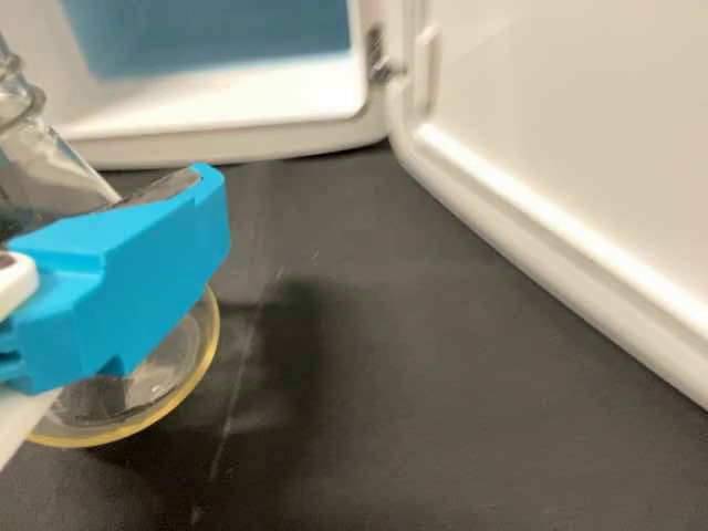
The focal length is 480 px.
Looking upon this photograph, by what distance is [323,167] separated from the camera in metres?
0.339

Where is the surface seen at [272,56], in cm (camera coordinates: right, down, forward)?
(-6.8, -17.2, 40.1)

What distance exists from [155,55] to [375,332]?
343mm

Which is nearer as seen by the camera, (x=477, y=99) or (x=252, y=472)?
(x=252, y=472)

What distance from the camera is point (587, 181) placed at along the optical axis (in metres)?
0.194

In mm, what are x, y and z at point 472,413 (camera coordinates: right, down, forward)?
(45, 56, 183)

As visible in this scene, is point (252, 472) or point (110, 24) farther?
point (110, 24)

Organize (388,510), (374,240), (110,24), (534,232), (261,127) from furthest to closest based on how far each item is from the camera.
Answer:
(110,24), (261,127), (374,240), (534,232), (388,510)

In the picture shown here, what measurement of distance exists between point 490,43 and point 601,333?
13.6cm

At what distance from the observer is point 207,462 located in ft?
0.572

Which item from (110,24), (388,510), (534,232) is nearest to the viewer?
(388,510)

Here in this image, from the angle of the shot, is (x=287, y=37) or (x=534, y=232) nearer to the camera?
(x=534, y=232)

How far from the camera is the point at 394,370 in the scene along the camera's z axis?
0.657 feet

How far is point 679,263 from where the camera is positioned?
0.171 metres

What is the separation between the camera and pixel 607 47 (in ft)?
0.547

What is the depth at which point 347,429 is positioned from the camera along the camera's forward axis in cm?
18.0

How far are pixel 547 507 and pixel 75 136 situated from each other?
13.75 inches

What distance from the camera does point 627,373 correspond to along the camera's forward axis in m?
0.193

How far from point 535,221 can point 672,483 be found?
0.112m

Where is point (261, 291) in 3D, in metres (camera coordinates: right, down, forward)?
(-0.047, 0.014, 0.243)

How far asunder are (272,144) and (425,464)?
0.244m

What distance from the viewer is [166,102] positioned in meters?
0.358

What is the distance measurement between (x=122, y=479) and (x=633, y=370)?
0.197 m
